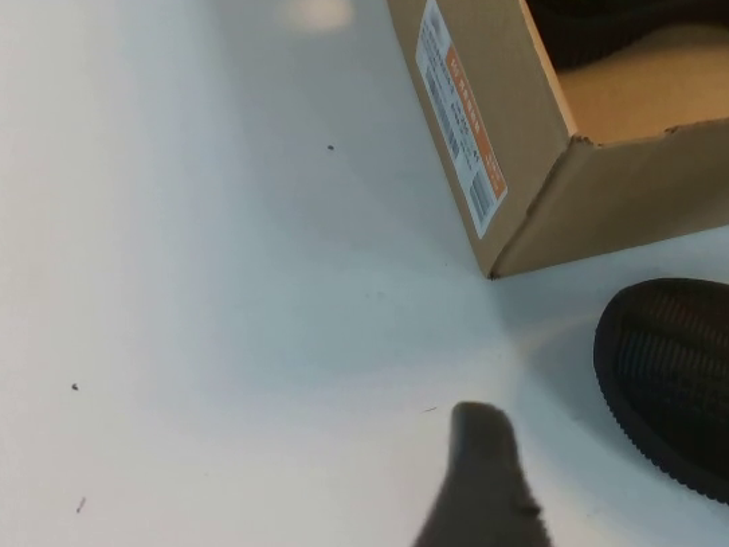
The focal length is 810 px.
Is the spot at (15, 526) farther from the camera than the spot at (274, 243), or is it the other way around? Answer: The spot at (274, 243).
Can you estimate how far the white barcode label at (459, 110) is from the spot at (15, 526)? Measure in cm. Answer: 25.7 centimeters.
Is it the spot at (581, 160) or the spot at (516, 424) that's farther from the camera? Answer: The spot at (516, 424).
